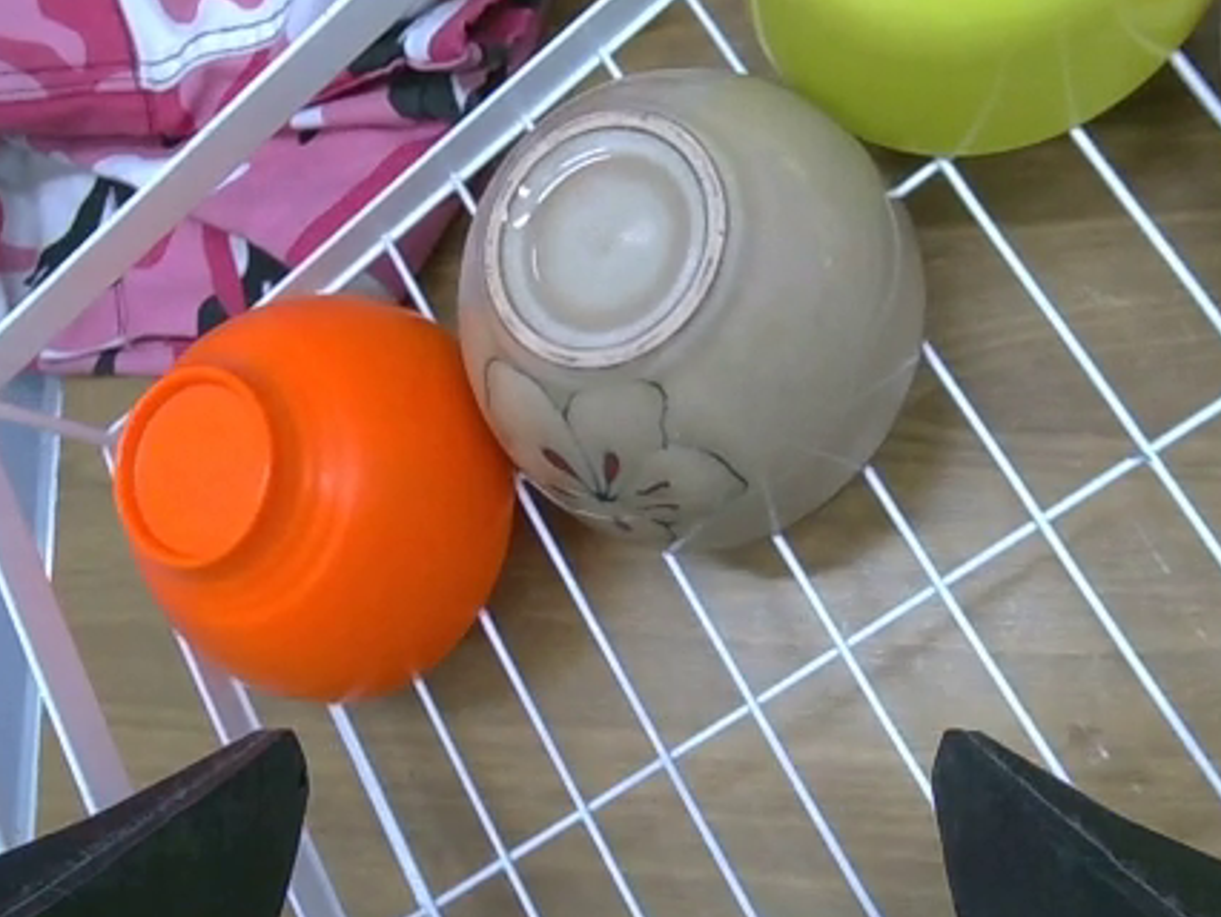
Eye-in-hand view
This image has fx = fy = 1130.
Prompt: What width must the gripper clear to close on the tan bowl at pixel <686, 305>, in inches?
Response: 4.0 inches

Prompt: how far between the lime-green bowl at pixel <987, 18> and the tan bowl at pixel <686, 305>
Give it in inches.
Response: 3.3 inches

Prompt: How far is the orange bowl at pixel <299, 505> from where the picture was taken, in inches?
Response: 10.2 inches

